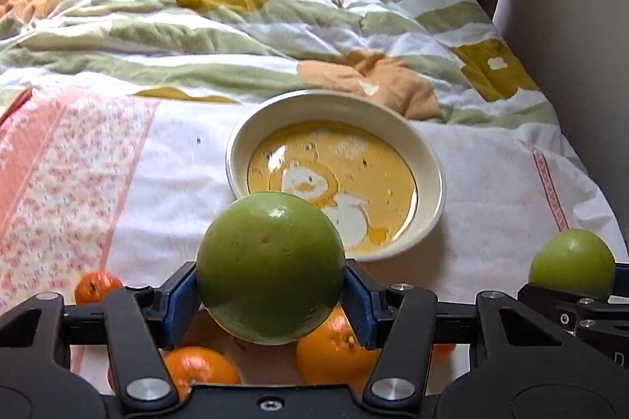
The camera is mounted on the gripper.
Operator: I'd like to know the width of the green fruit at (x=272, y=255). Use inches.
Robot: Around 1.8 in
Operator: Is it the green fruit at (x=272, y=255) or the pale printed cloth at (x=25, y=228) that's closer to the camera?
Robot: The green fruit
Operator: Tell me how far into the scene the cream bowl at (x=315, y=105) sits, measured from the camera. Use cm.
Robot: Around 43.3 cm
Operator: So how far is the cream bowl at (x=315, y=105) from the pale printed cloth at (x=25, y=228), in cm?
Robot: Around 31.5 cm
